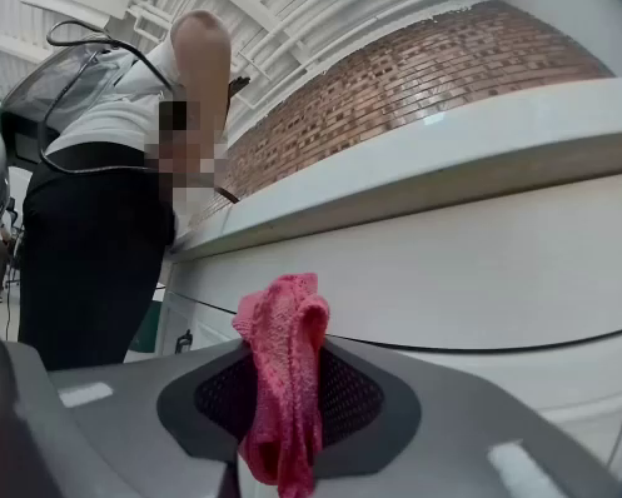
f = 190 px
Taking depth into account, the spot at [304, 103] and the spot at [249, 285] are 154.4 centimetres apart.
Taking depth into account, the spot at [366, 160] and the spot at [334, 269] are 9.1 centimetres apart.
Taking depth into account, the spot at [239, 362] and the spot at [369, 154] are 14.9 centimetres apart.
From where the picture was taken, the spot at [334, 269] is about 16.3 centimetres away.
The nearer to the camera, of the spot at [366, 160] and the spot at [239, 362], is the spot at [239, 362].
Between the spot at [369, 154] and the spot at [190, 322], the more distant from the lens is the spot at [190, 322].
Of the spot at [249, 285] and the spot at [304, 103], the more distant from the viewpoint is the spot at [304, 103].
